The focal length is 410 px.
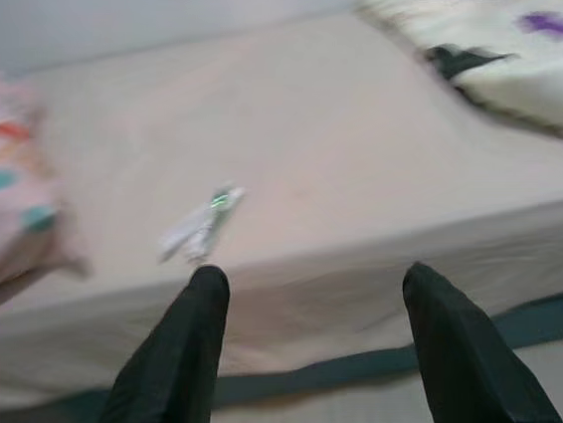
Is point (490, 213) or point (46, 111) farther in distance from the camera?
point (46, 111)

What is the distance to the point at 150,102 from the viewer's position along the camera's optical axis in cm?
88.2

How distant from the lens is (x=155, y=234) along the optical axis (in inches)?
23.45

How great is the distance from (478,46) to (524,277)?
403 mm

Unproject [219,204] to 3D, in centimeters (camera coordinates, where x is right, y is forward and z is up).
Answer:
(-9.2, 60.8, 1.0)

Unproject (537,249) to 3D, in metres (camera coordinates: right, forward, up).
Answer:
(0.339, 0.531, -0.050)

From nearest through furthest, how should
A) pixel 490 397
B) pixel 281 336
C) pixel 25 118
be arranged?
pixel 490 397, pixel 281 336, pixel 25 118

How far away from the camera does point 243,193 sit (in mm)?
624

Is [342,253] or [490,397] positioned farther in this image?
[342,253]

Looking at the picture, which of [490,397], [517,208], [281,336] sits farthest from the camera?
[281,336]

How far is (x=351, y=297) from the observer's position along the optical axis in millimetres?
564

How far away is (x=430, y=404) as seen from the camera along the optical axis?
0.09 m

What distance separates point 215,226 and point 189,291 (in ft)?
1.63

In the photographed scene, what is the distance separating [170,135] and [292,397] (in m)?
0.57

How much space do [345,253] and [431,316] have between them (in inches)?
17.36

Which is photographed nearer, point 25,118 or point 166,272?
point 166,272

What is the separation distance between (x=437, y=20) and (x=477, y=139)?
34.6 centimetres

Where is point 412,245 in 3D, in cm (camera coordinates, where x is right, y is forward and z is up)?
(16.8, 52.1, -4.4)

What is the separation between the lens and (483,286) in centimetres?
56.9

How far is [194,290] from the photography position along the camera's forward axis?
0.09 metres

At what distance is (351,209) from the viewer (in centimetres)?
56.0

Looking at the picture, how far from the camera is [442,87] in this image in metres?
0.72

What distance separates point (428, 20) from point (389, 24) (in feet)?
0.36
